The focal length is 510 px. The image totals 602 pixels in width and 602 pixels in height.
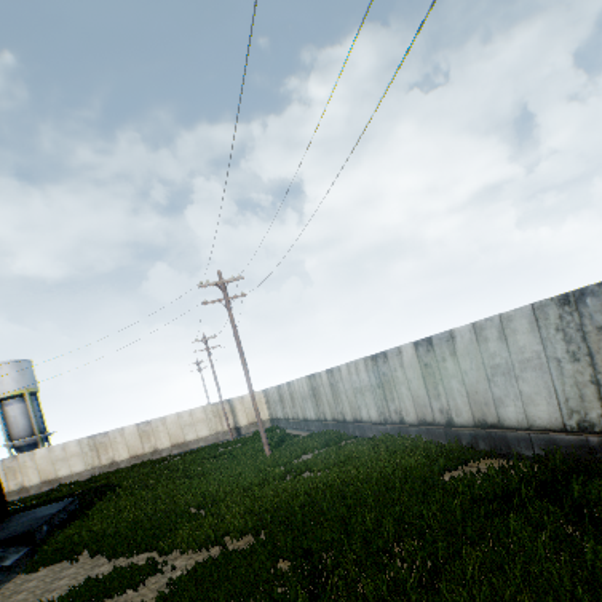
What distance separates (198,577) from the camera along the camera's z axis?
9887 millimetres

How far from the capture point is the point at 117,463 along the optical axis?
1769 inches

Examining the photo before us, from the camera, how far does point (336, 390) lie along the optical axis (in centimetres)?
2630

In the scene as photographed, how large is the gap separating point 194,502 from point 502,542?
1280cm

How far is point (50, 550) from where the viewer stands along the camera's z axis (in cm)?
1582

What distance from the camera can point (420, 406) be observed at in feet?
56.6

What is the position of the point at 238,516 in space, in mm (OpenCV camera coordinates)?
(-1746, 6080, 13649)

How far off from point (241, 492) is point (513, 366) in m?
9.99

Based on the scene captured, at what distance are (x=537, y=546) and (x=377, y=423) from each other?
597 inches

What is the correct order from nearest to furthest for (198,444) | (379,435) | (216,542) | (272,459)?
(216,542), (379,435), (272,459), (198,444)

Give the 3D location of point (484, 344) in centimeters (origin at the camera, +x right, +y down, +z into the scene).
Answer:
(481, 119, 1307)

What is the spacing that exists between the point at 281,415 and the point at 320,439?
18217mm

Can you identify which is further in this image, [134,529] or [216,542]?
[134,529]

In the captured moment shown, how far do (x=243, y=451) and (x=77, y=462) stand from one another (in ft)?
71.9

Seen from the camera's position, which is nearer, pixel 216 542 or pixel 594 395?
pixel 594 395

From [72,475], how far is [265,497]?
117 feet

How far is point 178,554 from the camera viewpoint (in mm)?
12374

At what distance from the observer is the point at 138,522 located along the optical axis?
16.6 meters

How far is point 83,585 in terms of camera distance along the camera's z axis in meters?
11.5

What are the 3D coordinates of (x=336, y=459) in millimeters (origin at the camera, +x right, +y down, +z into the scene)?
(1339, 6084, 18673)

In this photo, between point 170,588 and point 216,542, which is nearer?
point 170,588

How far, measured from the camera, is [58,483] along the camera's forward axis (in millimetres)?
43600

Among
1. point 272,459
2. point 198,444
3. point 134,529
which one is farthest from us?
point 198,444
